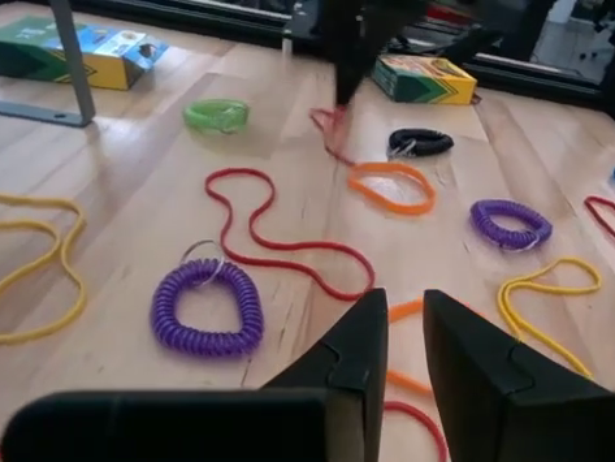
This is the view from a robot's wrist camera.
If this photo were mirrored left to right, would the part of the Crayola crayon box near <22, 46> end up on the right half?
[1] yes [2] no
1
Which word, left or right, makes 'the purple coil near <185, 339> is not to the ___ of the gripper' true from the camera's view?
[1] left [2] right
2
